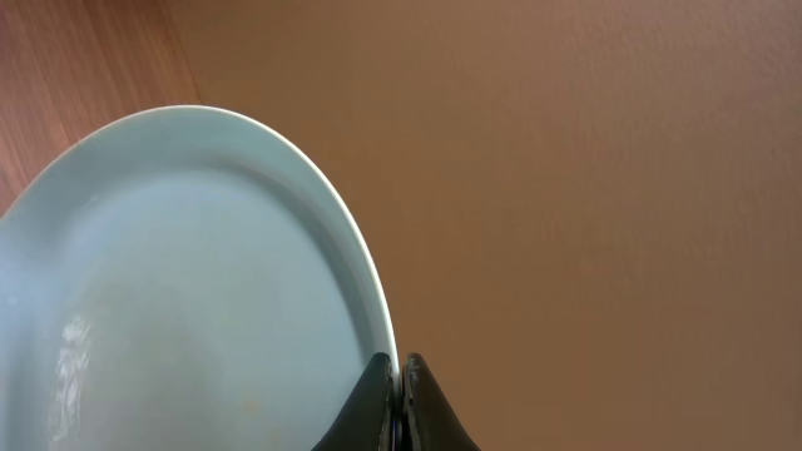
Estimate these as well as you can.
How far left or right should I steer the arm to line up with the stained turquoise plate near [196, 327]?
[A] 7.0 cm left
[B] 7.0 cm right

A

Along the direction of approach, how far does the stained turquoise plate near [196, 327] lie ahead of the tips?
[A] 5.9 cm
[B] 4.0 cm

B

